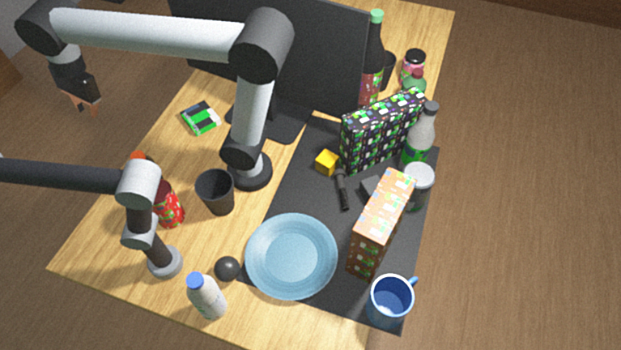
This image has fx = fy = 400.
viewer distance to the box at (378, 224) ... 28.7 inches
viewer distance to the bolt at (342, 188) ... 38.9 inches
viewer distance to the point at (389, 309) ... 33.2 inches
